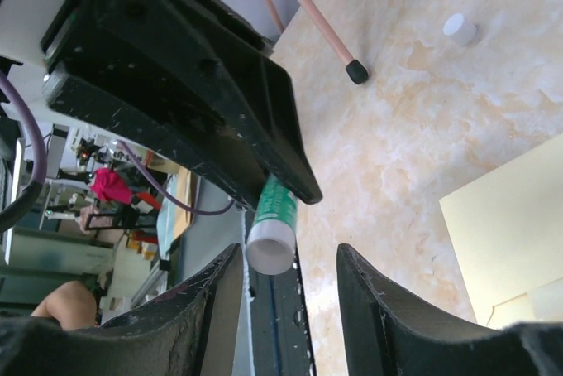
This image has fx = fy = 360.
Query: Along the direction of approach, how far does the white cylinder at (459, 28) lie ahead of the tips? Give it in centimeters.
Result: around 22.6 centimeters
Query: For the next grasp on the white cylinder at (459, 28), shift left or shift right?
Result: right
